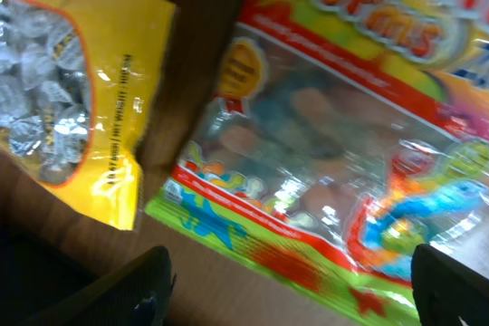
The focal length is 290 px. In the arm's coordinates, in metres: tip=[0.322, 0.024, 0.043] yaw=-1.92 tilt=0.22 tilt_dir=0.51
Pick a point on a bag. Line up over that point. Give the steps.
Bag: at (391, 111)
Where the gripper would land: (301, 218)
Gap right in the image ~ 0.034 m
Gap up in the image ~ 0.047 m
Image right, in the arm's axes = (cos(yaw), sin(yaw)) = (cos(-1.92), sin(-1.92)) = (-0.342, -0.940)
Image up, in the arm's axes = (-sin(yaw), cos(yaw)) = (0.940, -0.342)
Move = gap right * image right + gap up * image up = 0.034 * (-0.342, -0.940) + 0.047 * (0.940, -0.342) = (0.033, -0.048) m
New position = tip + move = (0.322, 0.024) + (0.033, -0.048) = (0.355, -0.024) m
Distance to move = sqrt(0.033**2 + (-0.048)**2) = 0.058 m
Already lined up (within 0.02 m)? 0.058 >= 0.02, so no
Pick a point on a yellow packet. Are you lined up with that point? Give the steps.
Yellow packet: at (83, 45)
Where the gripper would land: (301, 218)
Gap right in the image ~ -0.089 m
Gap up in the image ~ 0.072 m
Image right, in the arm's axes = (cos(yaw), sin(yaw)) = (cos(-1.92), sin(-1.92)) = (-0.342, -0.940)
Image up, in the arm's axes = (-sin(yaw), cos(yaw)) = (0.940, -0.342)
Move = gap right * image right + gap up * image up = -0.089 * (-0.342, -0.940) + 0.072 * (0.940, -0.342) = (0.098, 0.059) m
New position = tip + move = (0.322, 0.024) + (0.098, 0.059) = (0.420, 0.083) m
Distance to move = sqrt(0.098**2 + 0.059**2) = 0.114 m
Lined up (within 0.02 m)? 0.114 >= 0.02, so no
